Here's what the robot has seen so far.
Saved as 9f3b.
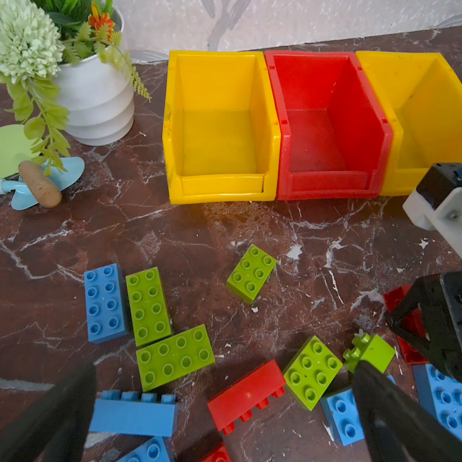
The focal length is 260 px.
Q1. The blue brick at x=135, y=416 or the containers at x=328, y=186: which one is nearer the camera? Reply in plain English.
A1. I'd say the blue brick.

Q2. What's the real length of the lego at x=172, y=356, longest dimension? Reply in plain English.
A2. I'd guess 6.4 centimeters.

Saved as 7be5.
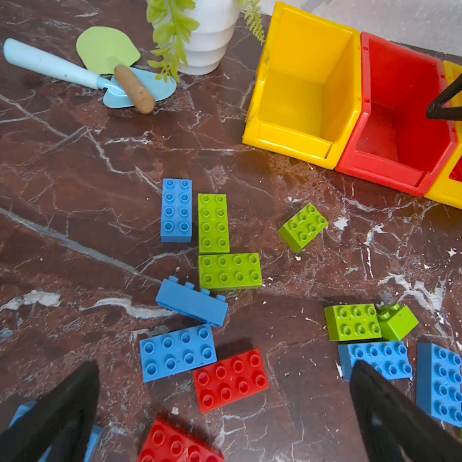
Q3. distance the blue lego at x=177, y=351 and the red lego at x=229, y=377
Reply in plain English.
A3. Around 5.1 centimeters.

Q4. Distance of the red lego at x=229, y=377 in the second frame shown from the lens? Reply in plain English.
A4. Maybe 23.0 centimeters.

